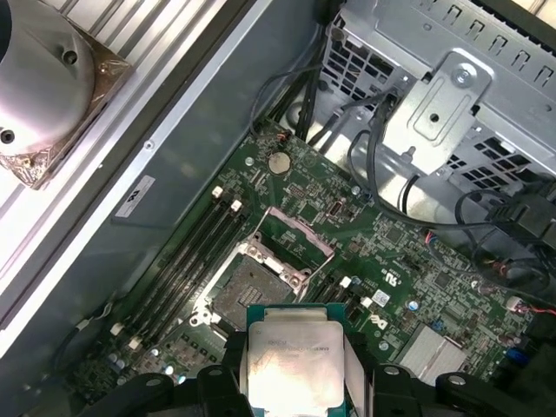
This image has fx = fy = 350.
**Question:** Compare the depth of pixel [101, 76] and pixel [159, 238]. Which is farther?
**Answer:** pixel [101, 76]

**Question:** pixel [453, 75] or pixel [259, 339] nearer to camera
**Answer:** pixel [259, 339]

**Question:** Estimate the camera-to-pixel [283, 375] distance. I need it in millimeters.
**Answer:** 152

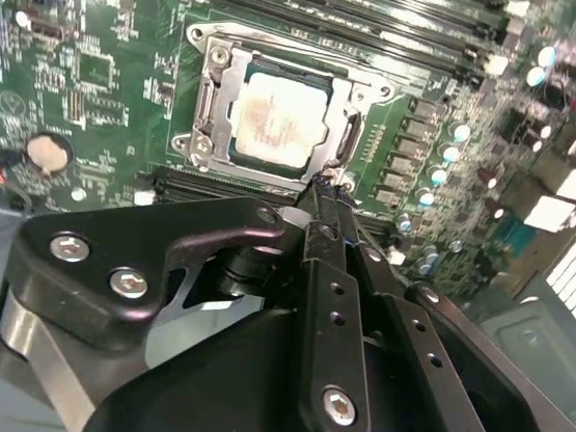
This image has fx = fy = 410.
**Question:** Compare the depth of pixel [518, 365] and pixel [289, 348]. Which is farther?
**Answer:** pixel [518, 365]

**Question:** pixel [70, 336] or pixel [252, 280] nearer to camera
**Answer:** pixel [70, 336]

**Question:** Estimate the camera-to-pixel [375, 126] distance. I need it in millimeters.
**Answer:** 216

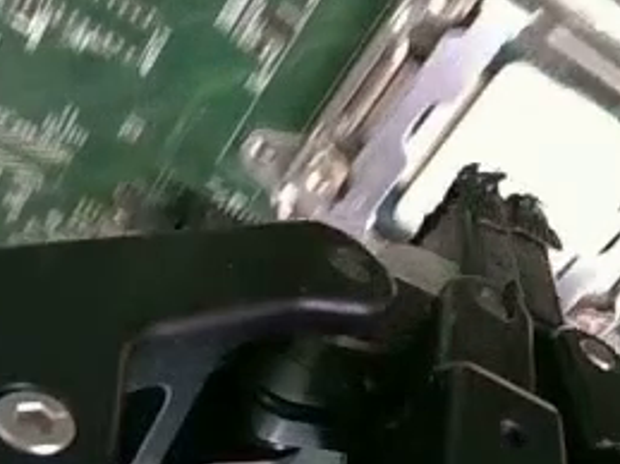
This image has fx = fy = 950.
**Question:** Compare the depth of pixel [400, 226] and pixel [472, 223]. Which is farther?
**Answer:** pixel [400, 226]

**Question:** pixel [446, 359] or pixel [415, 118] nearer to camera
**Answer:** pixel [446, 359]

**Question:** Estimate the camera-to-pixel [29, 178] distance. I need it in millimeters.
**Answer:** 217

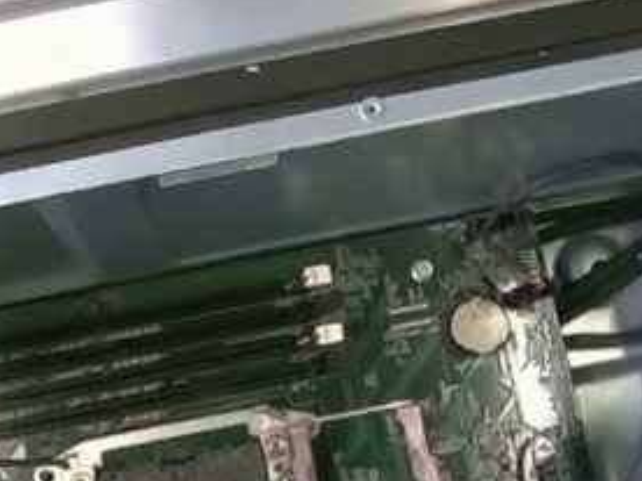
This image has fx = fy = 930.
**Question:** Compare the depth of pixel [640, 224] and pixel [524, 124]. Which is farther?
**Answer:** pixel [640, 224]

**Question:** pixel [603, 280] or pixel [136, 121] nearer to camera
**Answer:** pixel [136, 121]

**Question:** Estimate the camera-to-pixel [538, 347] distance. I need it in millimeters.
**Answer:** 341

